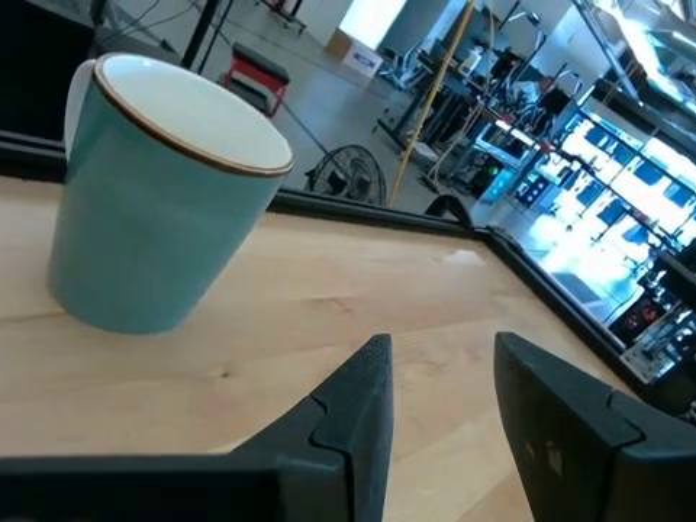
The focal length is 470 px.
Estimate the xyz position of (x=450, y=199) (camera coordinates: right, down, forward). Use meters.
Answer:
(0.169, -0.101, 0.759)

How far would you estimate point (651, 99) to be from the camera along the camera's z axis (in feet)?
12.895

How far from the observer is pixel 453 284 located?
1.896 feet

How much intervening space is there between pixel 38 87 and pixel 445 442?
64.24 inches

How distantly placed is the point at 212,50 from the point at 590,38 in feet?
10.305

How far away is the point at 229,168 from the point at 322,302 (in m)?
0.198

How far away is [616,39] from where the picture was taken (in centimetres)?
389.5

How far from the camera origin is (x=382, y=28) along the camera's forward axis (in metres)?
4.684

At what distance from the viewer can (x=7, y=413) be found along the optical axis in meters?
0.206

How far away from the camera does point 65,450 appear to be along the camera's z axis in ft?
0.675

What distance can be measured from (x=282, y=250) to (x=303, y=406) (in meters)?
0.355

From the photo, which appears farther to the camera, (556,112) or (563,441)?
(556,112)

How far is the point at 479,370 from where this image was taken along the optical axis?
1.448ft

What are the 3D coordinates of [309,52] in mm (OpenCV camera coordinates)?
(-376, -2110, 4839)

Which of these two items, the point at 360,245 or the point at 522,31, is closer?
the point at 360,245

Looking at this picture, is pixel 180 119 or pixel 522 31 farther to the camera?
pixel 522 31

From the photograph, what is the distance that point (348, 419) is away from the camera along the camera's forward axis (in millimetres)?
66

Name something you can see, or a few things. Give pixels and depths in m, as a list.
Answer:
- light blue cup [161, 218]: 0.222 m
